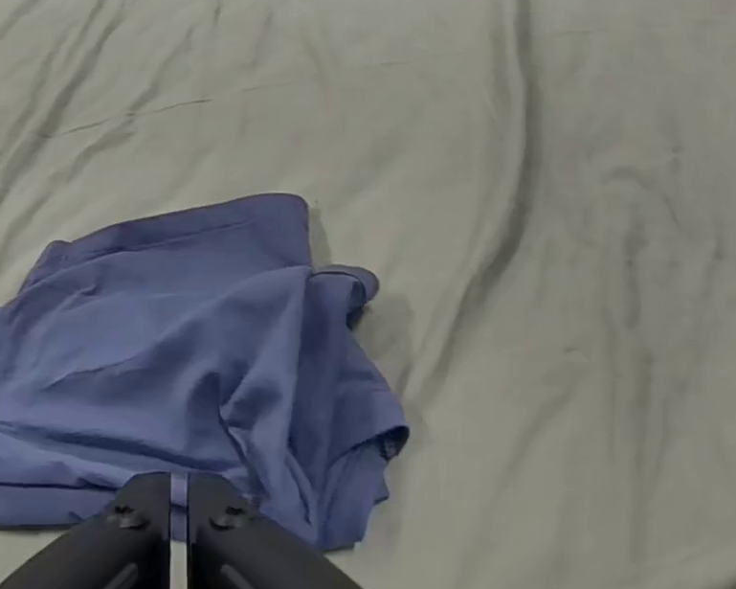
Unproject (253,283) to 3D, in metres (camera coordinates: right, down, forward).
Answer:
(-0.054, -0.005, 0.253)

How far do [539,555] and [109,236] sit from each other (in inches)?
11.05

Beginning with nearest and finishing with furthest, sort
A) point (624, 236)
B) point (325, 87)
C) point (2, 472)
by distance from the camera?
point (2, 472) → point (624, 236) → point (325, 87)

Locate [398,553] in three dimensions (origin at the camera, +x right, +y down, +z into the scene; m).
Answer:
(0.018, 0.103, 0.209)

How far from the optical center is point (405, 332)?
0.27 meters

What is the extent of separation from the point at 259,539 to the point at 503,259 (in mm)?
230

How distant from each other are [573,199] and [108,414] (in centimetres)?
27.3

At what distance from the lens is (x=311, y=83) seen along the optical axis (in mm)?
381

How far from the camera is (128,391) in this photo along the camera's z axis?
0.23 meters

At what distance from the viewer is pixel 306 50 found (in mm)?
406

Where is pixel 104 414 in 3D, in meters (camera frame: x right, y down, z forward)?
(-0.118, 0.058, 0.226)

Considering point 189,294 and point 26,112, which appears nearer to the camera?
point 189,294

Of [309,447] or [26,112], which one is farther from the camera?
[26,112]

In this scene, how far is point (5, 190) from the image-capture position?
34.4 centimetres

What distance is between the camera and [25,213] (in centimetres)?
32.7

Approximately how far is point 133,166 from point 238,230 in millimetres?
118

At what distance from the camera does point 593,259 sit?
284 mm

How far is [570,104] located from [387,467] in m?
0.27

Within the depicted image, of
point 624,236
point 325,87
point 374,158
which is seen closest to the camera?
point 624,236

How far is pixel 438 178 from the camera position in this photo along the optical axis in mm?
320

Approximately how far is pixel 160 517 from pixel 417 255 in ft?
0.73

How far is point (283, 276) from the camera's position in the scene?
0.830 ft

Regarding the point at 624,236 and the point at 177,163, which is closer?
the point at 624,236
